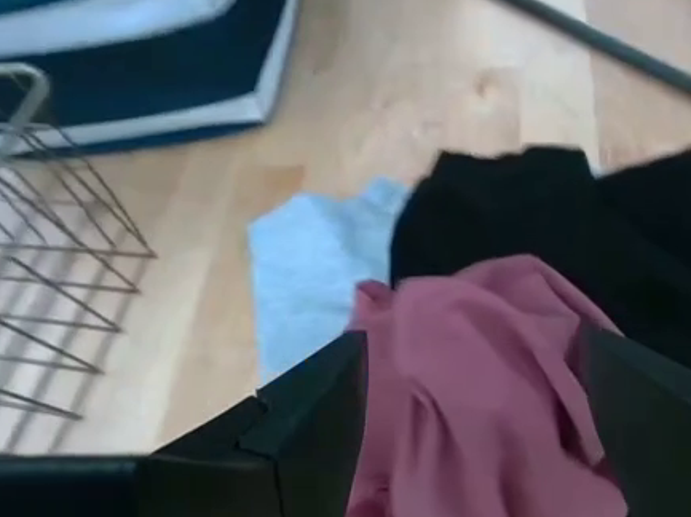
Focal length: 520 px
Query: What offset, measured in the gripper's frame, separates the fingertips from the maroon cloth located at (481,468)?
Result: Right: 9 mm; down: 72 mm; forward: 43 mm
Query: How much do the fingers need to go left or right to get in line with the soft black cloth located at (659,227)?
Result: Right: 91 mm
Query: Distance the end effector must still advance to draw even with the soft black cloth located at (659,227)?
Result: 116 mm
